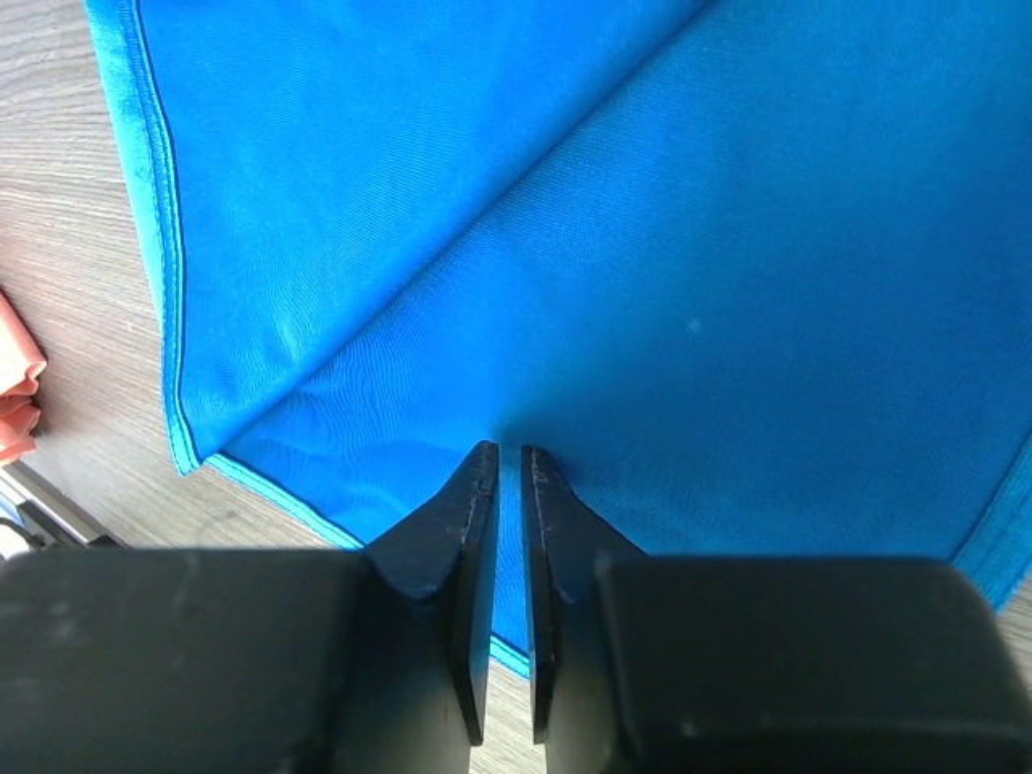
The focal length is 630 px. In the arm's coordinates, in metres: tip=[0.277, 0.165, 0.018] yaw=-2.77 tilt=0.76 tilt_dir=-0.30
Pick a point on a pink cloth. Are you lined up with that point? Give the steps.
Pink cloth: pixel (23, 362)
Where the gripper would land, going straight down: (517, 455)
Error right in the picture ≈ -0.335 m
Error up in the picture ≈ -0.057 m (measured parallel to the ground, though from here the point appears above the landing spot)
Picture right, in the arm's axes = (cos(yaw), sin(yaw)) = (cos(-2.77), sin(-2.77)) = (-0.932, -0.363)
Picture up, in the arm's axes = (-sin(yaw), cos(yaw)) = (0.363, -0.932)
Move = error right * picture right + error up * picture up = -0.335 * (-0.932, -0.363) + (-0.057) * (0.363, -0.932) = (0.292, 0.175) m
Goal = tip + move = (0.277, 0.165) + (0.292, 0.175) = (0.569, 0.340) m
Length of the move = sqrt(0.292^2 + 0.175^2) = 0.340 m
Lined up (within 0.02 m)? 0.340 >= 0.02, so no
